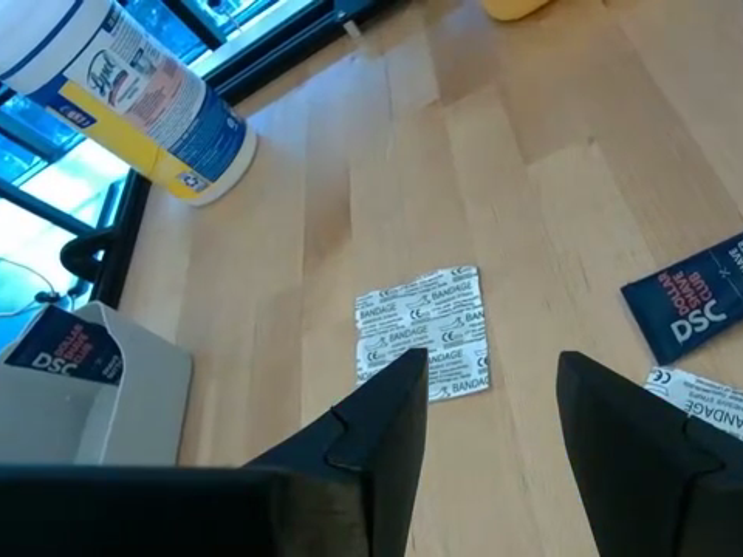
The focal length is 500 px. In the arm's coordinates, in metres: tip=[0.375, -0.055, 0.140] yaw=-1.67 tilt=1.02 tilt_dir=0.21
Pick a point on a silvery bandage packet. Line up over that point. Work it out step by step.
Silvery bandage packet: pixel (423, 328)
Spot straight below the gripper: (621, 496)
Offset right in the image ≈ -0.099 m
Offset up in the image ≈ 0.107 m
Image right, in the arm's axes = (cos(yaw), sin(yaw)) = (cos(-1.67), sin(-1.67)) = (-0.099, -0.995)
Image up, in the arm's axes = (-sin(yaw), cos(yaw)) = (0.995, -0.099)
Move = offset right × image right + offset up × image up = -0.099 × (-0.099, -0.995) + 0.107 × (0.995, -0.099) = (0.116, 0.088) m
Goal = tip + move = (0.375, -0.055) + (0.116, 0.088) = (0.491, 0.033) m
Distance to move = √(0.116² + 0.088²) = 0.146 m
Already lined up (within 0.02 m)? 0.146 ≥ 0.02, so no
